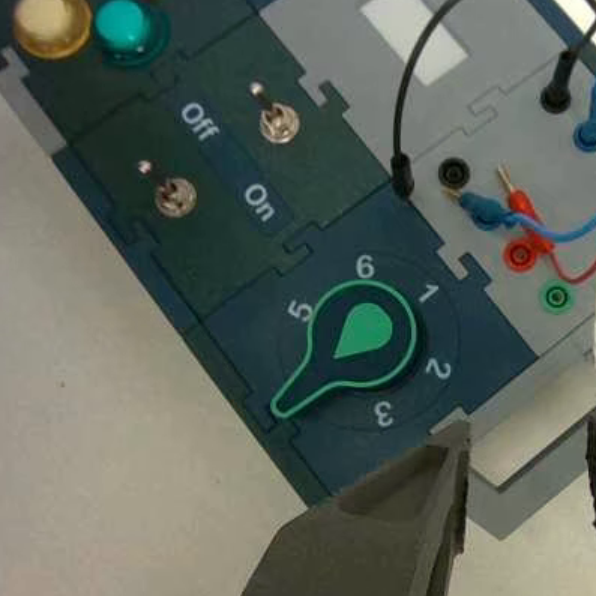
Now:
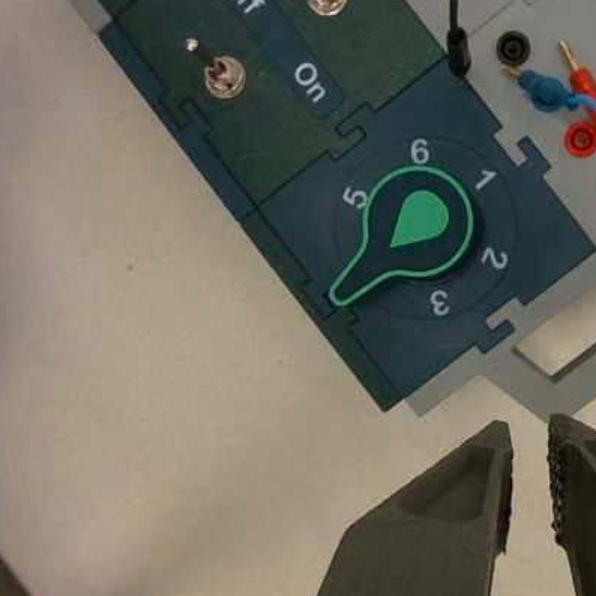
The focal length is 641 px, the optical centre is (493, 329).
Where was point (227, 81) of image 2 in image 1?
[177, 201]
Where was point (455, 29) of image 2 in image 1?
[399, 155]
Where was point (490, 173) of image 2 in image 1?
[433, 287]
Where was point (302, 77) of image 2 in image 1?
[252, 197]
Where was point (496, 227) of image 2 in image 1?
[439, 338]
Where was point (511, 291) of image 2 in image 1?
[455, 401]
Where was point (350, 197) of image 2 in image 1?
[295, 310]
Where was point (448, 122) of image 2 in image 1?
[392, 239]
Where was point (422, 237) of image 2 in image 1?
[366, 348]
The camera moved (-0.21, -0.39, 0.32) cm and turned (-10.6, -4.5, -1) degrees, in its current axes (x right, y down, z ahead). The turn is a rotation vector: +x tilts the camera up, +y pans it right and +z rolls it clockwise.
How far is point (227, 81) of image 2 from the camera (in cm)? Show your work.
In image 1: (177, 201)
Lens distortion: small
Corrected for the turn = (177, 201) rotated by (10.6, 4.5, 1) degrees = (225, 73)
Shift in y = 73 − 81 = -8 px, too small to triangulate
Depth by eye ≈ 25.9 cm
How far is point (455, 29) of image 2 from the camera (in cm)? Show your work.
In image 1: (399, 155)
Lens distortion: small
Corrected for the turn = (399, 155) rotated by (10.6, 4.5, 1) degrees = (450, 20)
Shift in y = 20 − 29 = -9 px, too small to triangulate
Depth by eye ≈ 22.8 cm
